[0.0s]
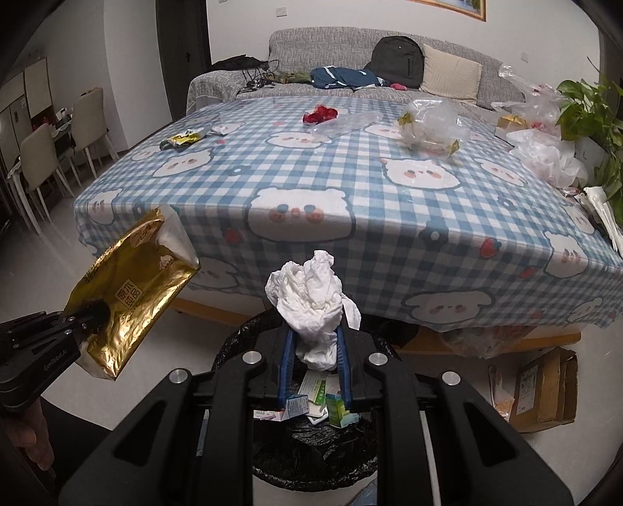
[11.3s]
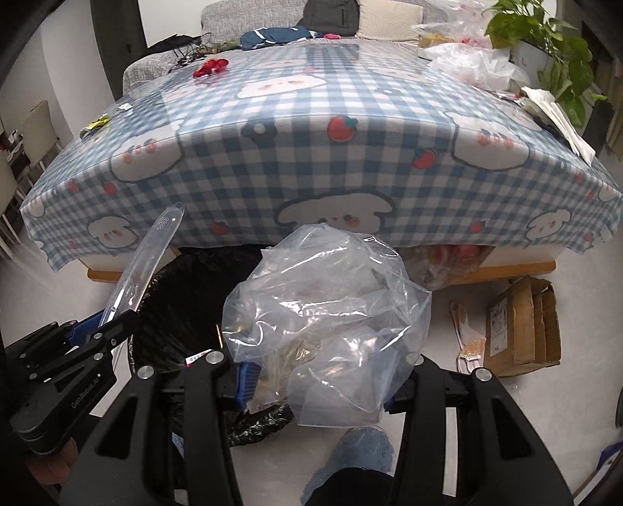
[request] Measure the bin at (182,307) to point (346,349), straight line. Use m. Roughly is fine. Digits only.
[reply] 0.39
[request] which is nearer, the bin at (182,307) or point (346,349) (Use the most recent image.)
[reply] point (346,349)
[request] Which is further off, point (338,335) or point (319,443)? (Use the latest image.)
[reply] point (319,443)
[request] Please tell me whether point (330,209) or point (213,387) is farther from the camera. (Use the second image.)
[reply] point (330,209)
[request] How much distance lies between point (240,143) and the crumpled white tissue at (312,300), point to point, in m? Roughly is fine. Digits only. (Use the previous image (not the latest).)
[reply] 0.33
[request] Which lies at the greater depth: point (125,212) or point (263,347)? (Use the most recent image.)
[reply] point (125,212)
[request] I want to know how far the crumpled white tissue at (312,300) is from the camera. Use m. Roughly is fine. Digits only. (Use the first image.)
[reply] 0.10
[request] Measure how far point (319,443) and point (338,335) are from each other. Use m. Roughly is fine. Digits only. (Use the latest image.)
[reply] 0.48
